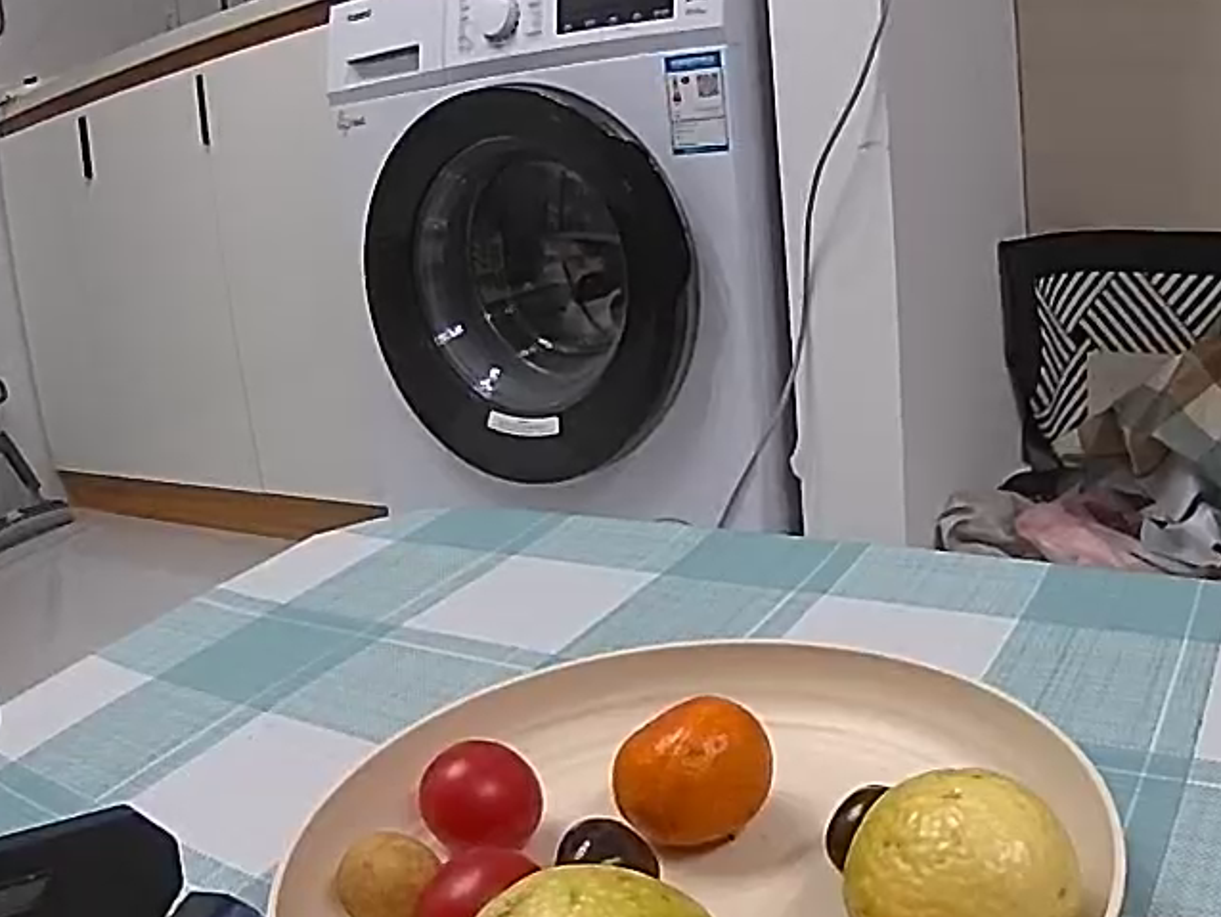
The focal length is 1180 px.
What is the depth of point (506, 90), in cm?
122.0
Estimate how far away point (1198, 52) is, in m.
1.40
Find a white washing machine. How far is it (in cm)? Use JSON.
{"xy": [555, 125], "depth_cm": 121.0}
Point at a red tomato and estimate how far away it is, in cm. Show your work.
Position in the image: (481, 799)
Opposite edges: (418, 793), (540, 793)
Span in the image = 540 − 418 = 122 px
Physical span ≈ 3.1 cm
Distance from the camera = focal length × physical span ÷ span in the image = 1180 × 3.1 ÷ 122 = 30.0 cm
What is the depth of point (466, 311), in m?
1.44
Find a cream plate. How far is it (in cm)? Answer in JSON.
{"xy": [854, 720], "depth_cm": 33.7}
